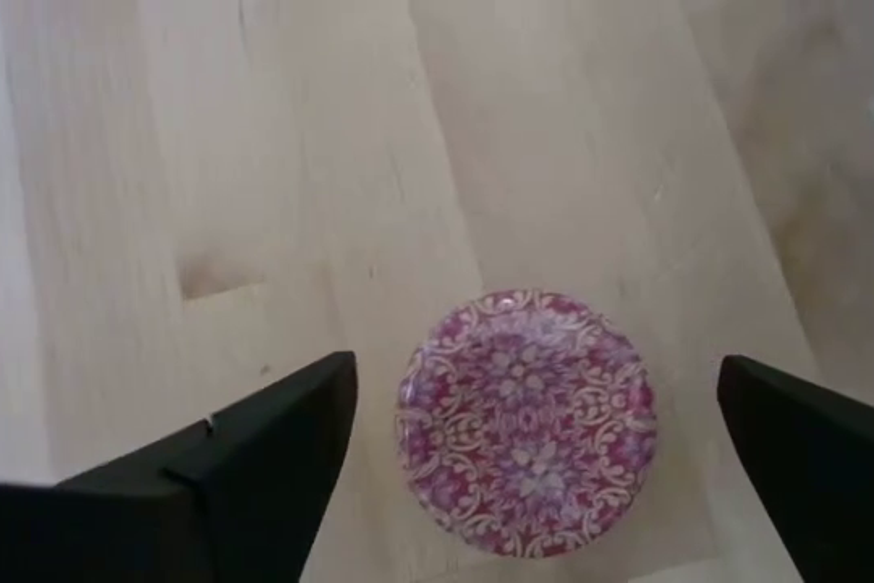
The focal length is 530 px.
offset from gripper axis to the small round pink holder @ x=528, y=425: Left by 3 millimeters / down by 17 millimeters
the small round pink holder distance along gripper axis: 8 millimeters
